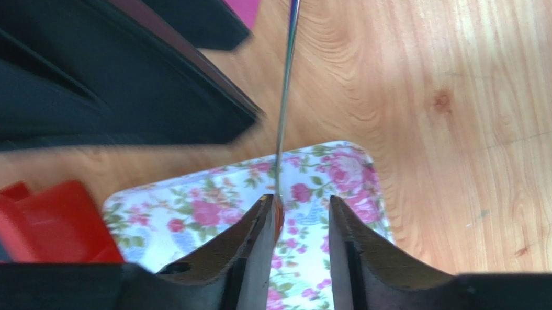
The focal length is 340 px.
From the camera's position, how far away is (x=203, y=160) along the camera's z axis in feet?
0.861

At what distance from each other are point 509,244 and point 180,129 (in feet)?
0.844

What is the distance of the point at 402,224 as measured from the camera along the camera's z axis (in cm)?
24.7

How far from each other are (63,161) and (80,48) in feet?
0.836

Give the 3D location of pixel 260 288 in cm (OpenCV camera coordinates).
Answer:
(-0.4, 3.8, 9.6)

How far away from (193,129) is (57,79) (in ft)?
0.097

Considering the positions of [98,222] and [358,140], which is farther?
[98,222]

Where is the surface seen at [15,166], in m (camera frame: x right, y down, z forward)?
(-0.216, 0.010, 0.300)

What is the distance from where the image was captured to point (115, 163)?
0.916 feet

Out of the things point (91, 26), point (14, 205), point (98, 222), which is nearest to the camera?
point (91, 26)

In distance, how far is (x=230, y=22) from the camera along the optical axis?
0.141 meters

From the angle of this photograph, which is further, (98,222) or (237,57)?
(98,222)

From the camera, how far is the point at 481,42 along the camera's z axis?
0.648ft

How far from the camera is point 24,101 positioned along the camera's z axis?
0.076 m

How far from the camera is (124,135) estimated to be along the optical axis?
0.085 meters

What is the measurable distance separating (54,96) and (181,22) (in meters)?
0.075

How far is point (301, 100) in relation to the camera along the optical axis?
23.2 cm

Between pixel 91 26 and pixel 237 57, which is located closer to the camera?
pixel 91 26

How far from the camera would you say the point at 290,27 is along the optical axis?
21.8 centimetres

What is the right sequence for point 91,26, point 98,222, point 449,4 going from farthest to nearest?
1. point 98,222
2. point 449,4
3. point 91,26

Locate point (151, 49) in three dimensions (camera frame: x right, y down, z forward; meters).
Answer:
(-0.026, -0.022, 0.073)

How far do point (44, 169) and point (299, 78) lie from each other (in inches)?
8.89

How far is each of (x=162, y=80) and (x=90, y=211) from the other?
0.827 feet
